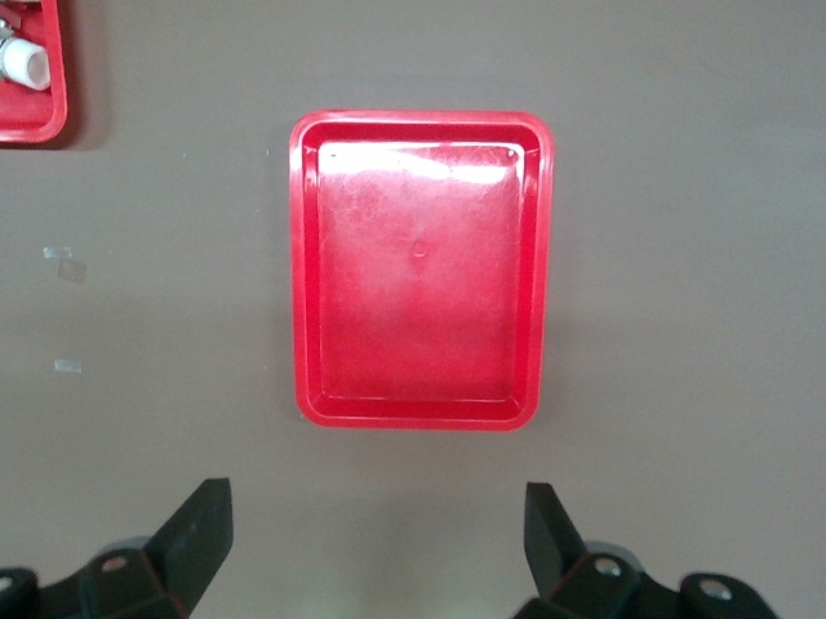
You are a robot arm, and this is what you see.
Give the fingertip-relative position of the red tray at 420,209, gripper frame. Answer: Right 1.9 cm, up 12.5 cm and forward 38.9 cm
